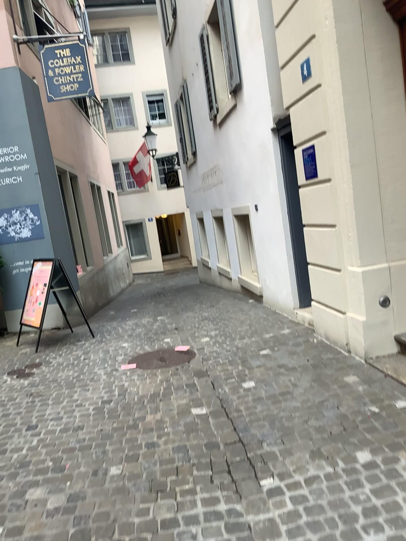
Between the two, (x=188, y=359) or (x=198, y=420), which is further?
(x=188, y=359)

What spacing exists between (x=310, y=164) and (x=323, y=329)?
152 cm

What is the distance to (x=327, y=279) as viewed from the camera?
3.96m

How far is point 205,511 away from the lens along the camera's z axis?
217cm

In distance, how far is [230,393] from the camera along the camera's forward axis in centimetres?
347

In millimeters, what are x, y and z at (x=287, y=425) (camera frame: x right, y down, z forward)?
(542, 1016, 2857)

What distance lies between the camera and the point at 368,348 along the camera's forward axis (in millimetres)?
3627

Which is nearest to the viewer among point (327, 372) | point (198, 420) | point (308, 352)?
point (198, 420)

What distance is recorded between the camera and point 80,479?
8.28 feet

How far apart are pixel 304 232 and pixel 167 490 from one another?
2770mm

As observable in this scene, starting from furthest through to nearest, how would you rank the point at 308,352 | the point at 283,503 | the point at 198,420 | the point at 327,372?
the point at 308,352 > the point at 327,372 > the point at 198,420 > the point at 283,503

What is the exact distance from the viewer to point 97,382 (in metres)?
4.05

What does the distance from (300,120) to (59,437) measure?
3213mm

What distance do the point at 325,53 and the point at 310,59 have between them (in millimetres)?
216

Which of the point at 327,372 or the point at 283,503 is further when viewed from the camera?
the point at 327,372

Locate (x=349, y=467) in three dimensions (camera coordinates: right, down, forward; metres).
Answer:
(0.77, 1.06, 2.35)

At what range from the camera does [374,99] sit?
3428 millimetres

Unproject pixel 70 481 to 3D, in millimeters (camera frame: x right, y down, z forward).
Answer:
(-738, 1213, 2516)

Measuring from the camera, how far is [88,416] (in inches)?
131

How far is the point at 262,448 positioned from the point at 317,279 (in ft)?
6.42

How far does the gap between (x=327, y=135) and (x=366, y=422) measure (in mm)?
2176

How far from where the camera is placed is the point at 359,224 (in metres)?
3.53
